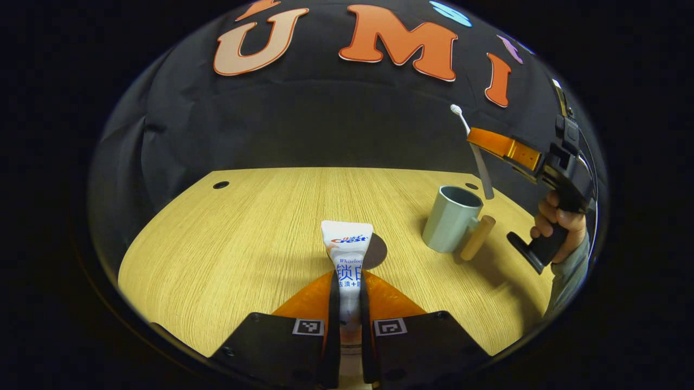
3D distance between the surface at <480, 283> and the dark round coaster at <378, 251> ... 18.1 cm
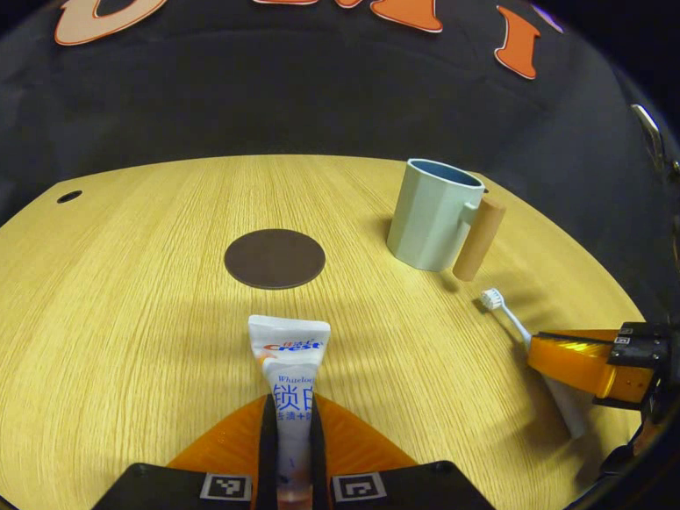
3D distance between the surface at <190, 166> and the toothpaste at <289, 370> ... 48.0 cm
